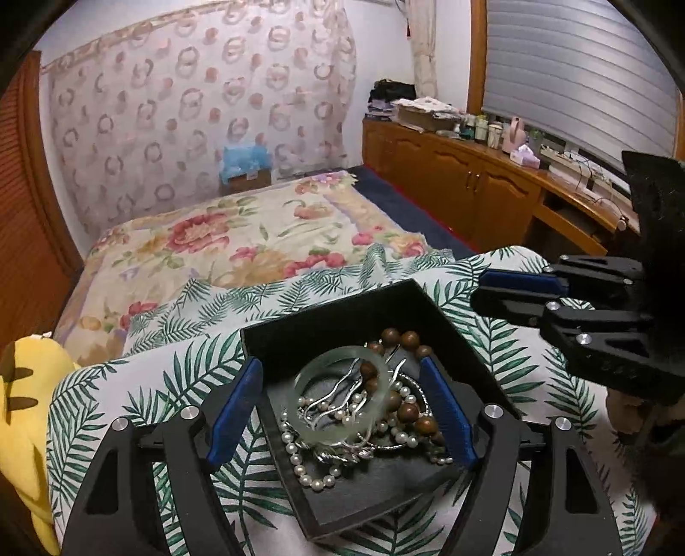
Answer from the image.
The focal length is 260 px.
The distance between the lens and the surface at (328, 193) is 1123 mm.
From where the picture was taken, the surface at (537, 168) is about 990 mm away.
Given the surface at (341, 492) and the surface at (260, 241), the farther one from the lens is the surface at (260, 241).
Along the camera's viewing axis, the surface at (278, 456) is 108 mm out.
The surface at (397, 419) sits 146 mm from the camera.
Straight-line distance, the surface at (328, 193) to the surface at (268, 461): 1123 mm.
From the viewpoint of this photo, the surface at (268, 461) is 143 mm away.
